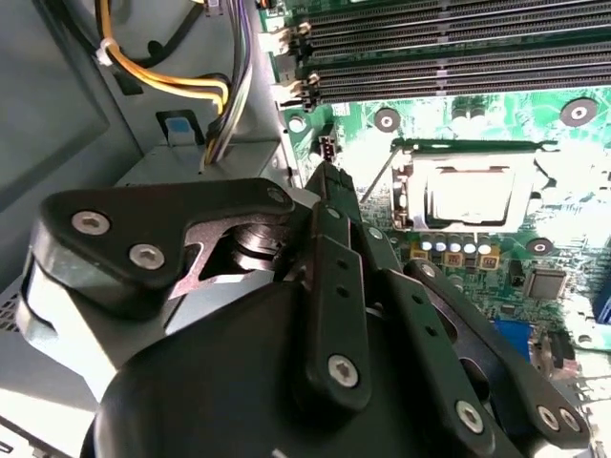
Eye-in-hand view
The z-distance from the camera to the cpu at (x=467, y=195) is 17.9cm.
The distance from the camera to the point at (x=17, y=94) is 16.5cm.
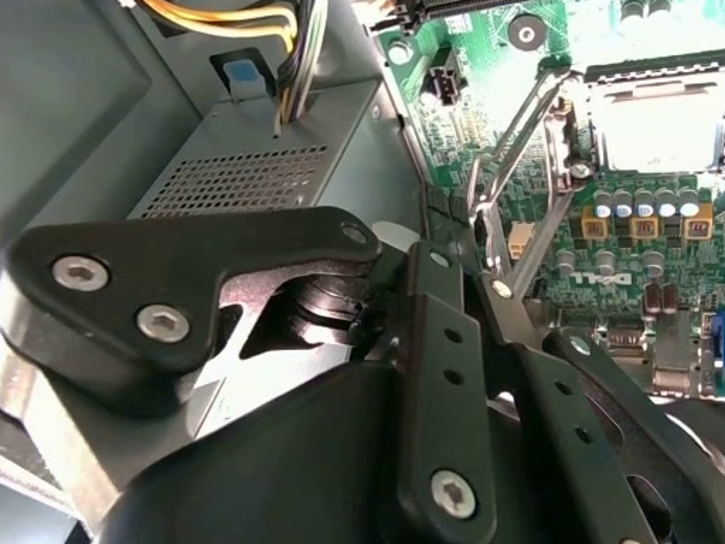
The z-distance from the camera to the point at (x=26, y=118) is 19.3cm.
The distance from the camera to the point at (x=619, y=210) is 20.3cm.
